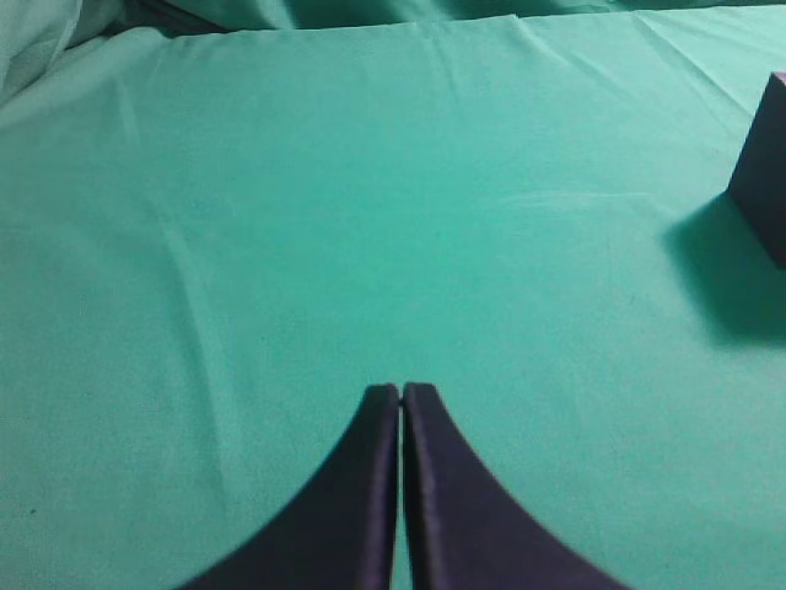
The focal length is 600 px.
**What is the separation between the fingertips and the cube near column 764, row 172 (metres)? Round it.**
0.32 meters.

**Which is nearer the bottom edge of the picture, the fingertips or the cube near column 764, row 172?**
The fingertips.

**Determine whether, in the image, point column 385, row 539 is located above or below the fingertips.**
Below.

